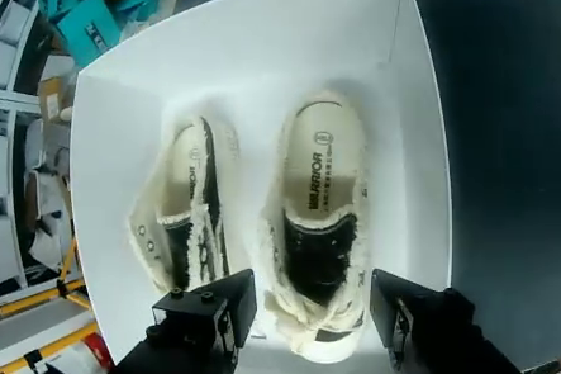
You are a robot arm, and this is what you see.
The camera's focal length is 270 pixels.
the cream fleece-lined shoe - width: 7.8 centimetres.
